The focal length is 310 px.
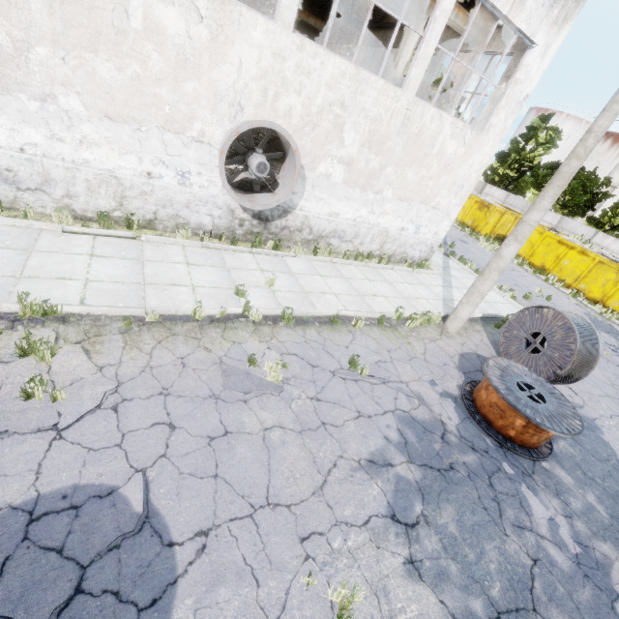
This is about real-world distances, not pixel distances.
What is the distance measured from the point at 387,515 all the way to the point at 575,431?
439 cm

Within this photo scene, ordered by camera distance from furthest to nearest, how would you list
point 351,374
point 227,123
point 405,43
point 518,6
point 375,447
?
point 405,43 > point 518,6 > point 227,123 > point 351,374 > point 375,447

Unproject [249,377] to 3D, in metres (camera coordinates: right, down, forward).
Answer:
(-1.07, 1.20, 5.45)

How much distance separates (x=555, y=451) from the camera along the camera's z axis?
6707 mm

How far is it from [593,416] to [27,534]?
11.8 metres

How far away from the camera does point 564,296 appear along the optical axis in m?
19.0

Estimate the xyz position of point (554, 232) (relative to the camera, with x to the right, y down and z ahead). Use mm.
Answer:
(18468, -5792, 23312)

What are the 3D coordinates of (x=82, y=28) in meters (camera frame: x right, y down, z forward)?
(-4.32, -5.35, 5.89)

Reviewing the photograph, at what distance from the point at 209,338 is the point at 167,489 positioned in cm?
273

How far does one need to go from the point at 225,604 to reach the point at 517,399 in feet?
19.8

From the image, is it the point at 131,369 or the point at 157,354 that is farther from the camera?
the point at 157,354

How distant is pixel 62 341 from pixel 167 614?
13.1 feet

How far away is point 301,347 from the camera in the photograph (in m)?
6.68

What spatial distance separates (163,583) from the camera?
3.05 m

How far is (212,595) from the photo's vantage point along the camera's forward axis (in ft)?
10.2

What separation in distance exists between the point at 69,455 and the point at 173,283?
4.06 metres

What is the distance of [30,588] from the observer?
2723 millimetres

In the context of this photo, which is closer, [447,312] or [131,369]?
[131,369]

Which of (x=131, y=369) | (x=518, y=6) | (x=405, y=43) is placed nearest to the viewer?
(x=131, y=369)

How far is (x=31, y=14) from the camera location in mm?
5559

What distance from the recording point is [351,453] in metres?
4.97

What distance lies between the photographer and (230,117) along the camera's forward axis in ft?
25.4

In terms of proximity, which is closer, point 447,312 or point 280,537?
point 280,537
